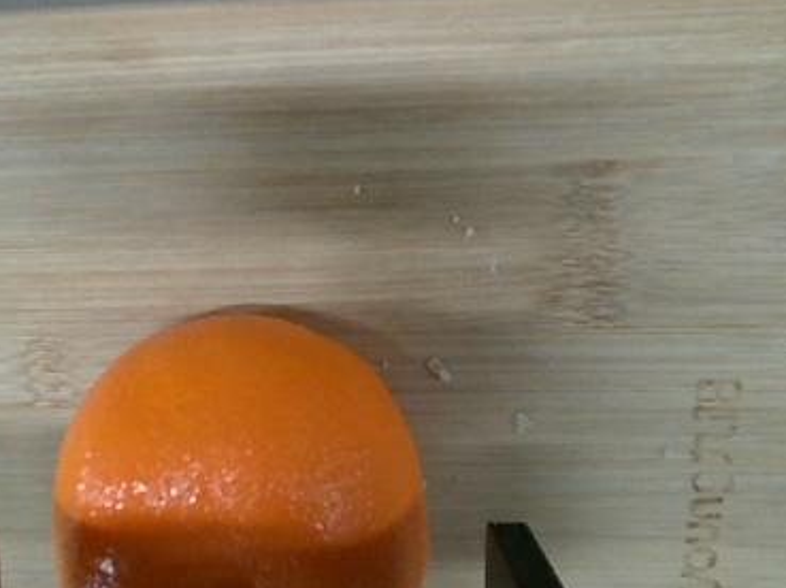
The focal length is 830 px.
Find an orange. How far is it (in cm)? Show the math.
Pixel: (239, 512)
Edges: (56, 512), (424, 512)
Apparent span = 424 - 56 = 368 px
True span: about 6.9 cm
Distance = focal length * true span / apparent span = 830 * 6.9 / 368 = 15.6 cm
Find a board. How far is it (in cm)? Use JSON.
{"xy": [571, 207], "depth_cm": 17.4}
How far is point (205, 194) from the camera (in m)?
0.180
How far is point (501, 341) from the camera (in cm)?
18.3
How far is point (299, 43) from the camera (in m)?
0.169
